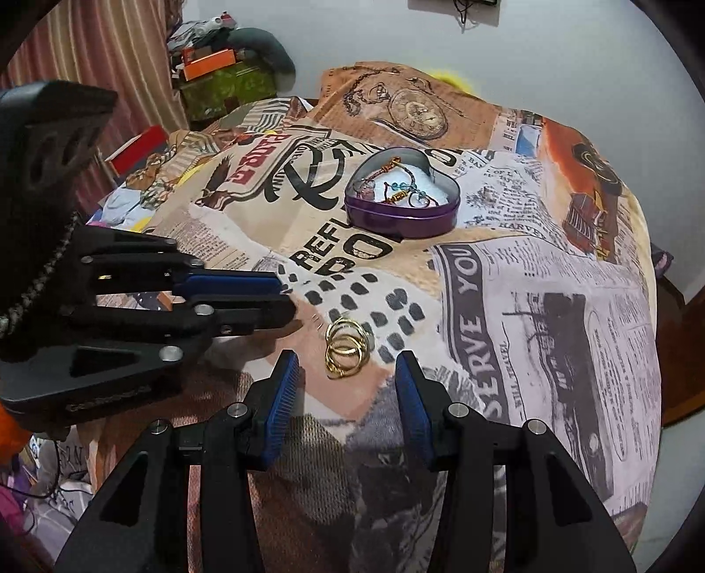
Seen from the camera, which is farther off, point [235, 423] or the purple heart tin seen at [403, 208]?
The purple heart tin seen at [403, 208] sits farther back.
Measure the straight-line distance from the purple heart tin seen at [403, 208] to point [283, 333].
Roughly 136 millimetres.
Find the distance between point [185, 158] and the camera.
Approximately 670 millimetres.
